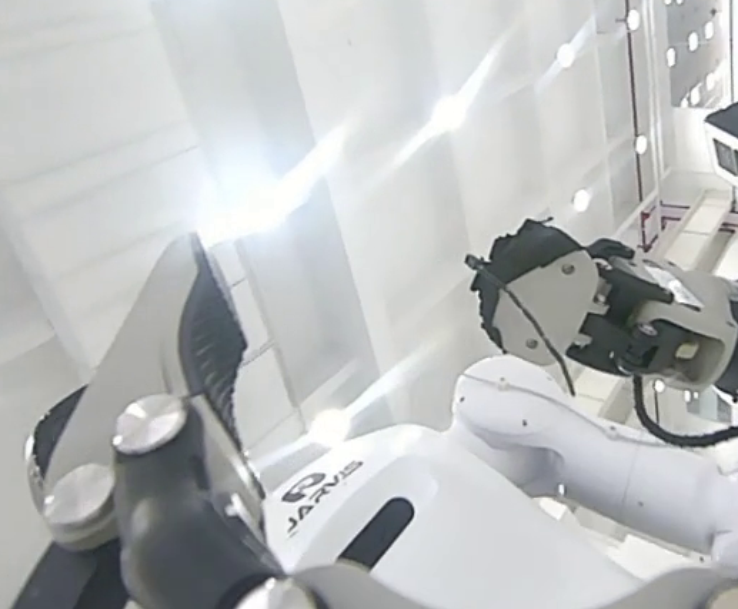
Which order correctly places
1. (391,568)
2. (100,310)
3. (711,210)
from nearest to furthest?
(391,568) < (100,310) < (711,210)

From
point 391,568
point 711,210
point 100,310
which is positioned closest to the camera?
point 391,568

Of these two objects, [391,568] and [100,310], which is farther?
[100,310]

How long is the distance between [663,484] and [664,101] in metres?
7.821

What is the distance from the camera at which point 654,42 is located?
265.97 inches

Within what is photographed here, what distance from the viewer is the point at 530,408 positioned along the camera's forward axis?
61.7 centimetres

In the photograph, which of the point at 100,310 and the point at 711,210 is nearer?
the point at 100,310

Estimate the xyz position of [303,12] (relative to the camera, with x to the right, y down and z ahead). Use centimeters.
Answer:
(-46.3, -212.5, 451.3)

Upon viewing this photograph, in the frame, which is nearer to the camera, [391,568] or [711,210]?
[391,568]

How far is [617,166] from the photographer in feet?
23.599

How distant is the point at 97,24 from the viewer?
4.073 meters

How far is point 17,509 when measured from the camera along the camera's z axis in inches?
192.16

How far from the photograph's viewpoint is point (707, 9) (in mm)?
6368

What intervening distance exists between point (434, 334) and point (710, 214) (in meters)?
3.996

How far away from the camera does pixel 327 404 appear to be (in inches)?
227.19

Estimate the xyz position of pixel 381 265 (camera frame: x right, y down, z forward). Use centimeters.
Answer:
(15.6, -35.9, 543.8)

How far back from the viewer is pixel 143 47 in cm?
423.0

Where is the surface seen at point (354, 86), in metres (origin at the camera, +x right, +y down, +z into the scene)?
(-0.092, -1.718, 4.899)

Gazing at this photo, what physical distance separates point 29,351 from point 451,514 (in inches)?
183.54

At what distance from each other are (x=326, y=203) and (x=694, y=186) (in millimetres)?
5114

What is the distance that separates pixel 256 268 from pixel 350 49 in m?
1.829

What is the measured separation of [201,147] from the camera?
4.600 m

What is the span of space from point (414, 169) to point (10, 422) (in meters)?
3.159
